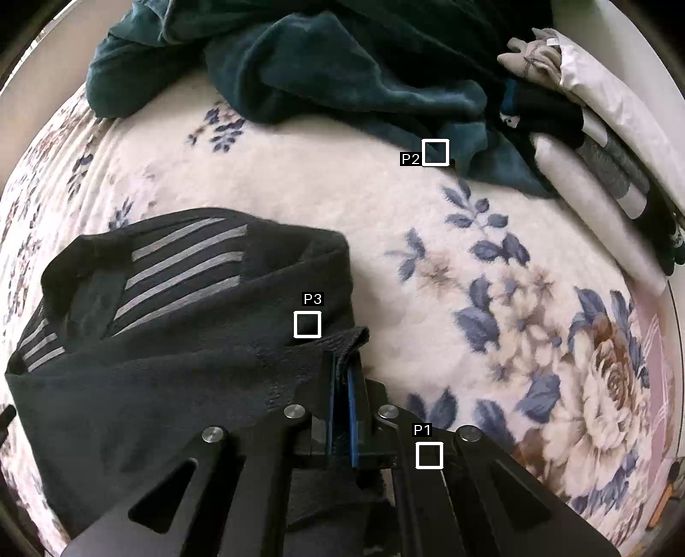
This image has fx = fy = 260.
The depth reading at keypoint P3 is 13 centimeters.
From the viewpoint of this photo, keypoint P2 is 20 centimeters away.
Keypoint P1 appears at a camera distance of 5 centimeters.
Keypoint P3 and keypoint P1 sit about 9 centimeters from each other.
